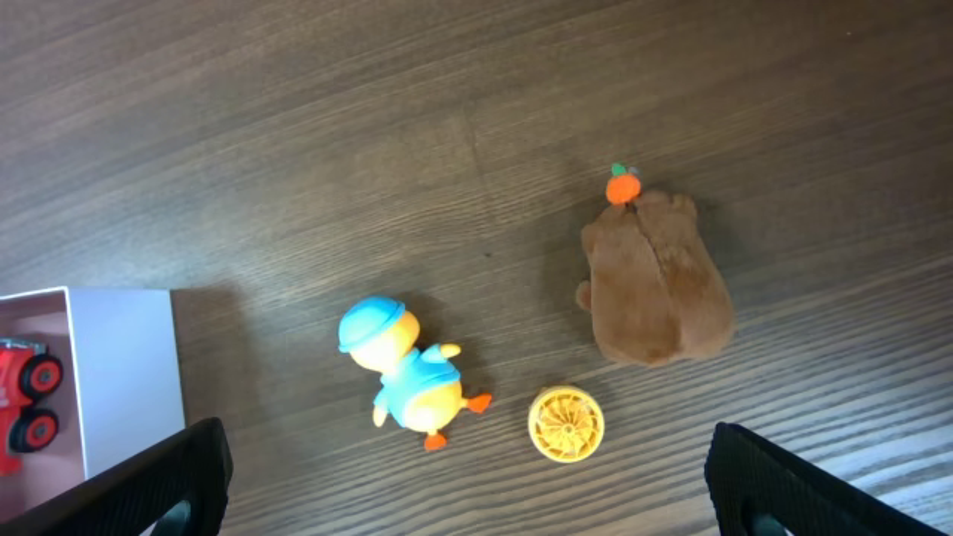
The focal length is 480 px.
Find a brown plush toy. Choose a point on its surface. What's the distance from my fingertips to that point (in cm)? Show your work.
Where the fingertips would meet: at (470, 443), depth ≈ 9.5 cm
Brown plush toy: at (652, 292), depth ≈ 27.3 cm
Forward = object depth - fingertip depth = 27.3 - 9.5 = 17.8 cm
Right of the fingertips ≈ 10.2 cm
Down from the fingertips ≈ -2.0 cm
Straight-line distance = √(forward² + right² + down²) = √(17.8² + 10.2² + (-2.0)²) = 20.6 cm
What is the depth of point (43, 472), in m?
0.39
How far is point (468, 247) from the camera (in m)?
0.37
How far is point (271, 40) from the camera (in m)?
0.40
